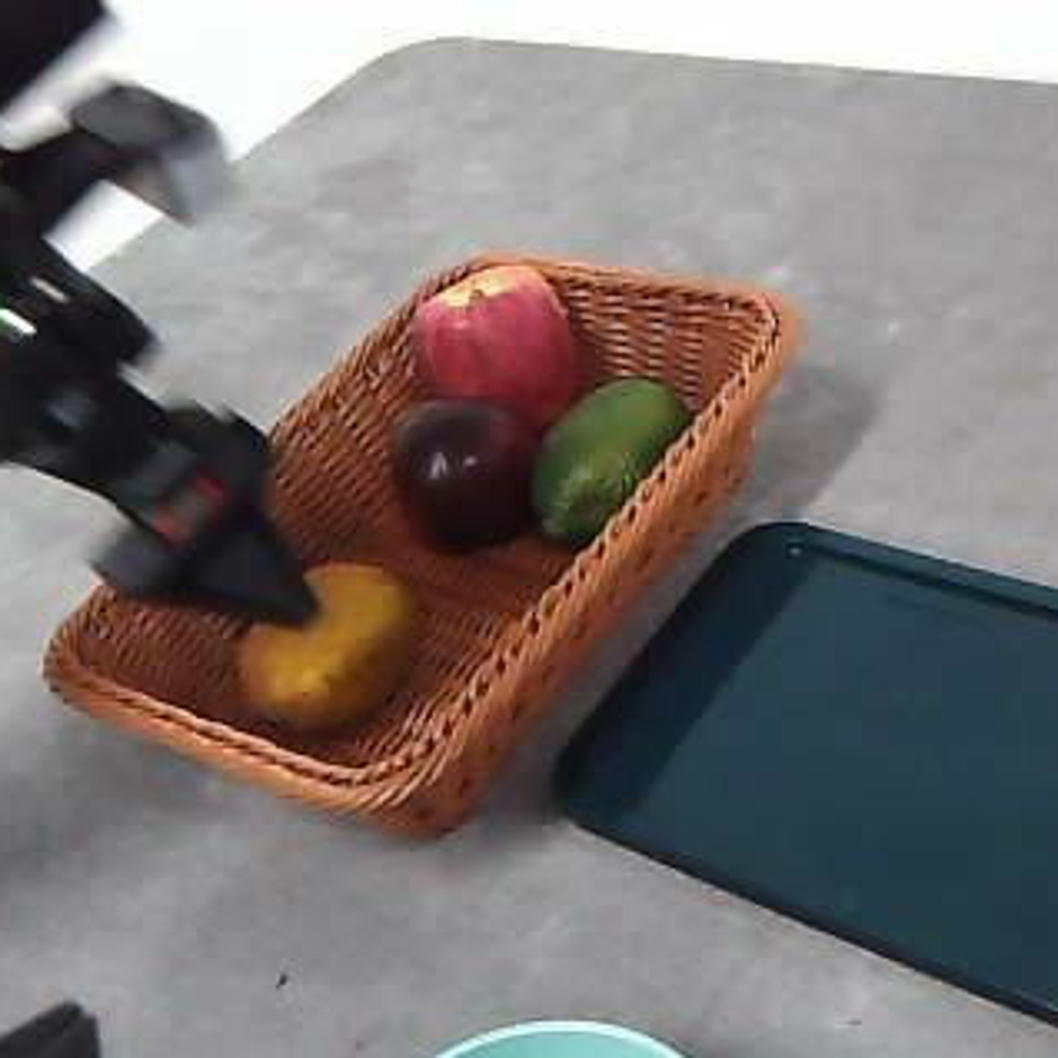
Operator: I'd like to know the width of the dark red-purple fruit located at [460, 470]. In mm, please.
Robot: 54 mm
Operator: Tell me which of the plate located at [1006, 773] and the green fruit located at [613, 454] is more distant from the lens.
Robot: The green fruit
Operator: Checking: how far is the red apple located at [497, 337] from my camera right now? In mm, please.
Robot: 633 mm
